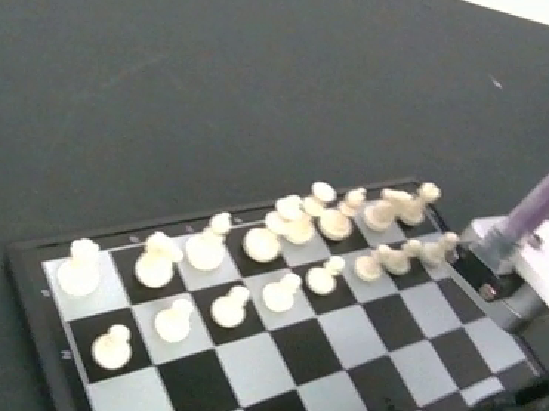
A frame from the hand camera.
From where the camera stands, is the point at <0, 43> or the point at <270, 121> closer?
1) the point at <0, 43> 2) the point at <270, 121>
1)
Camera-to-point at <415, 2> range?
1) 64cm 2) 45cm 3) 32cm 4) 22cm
1)
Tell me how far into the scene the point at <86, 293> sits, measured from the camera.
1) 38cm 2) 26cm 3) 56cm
2)
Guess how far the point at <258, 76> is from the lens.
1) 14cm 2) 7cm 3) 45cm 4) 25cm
3)
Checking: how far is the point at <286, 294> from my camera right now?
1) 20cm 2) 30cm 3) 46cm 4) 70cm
2)
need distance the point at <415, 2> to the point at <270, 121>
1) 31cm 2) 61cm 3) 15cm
1)
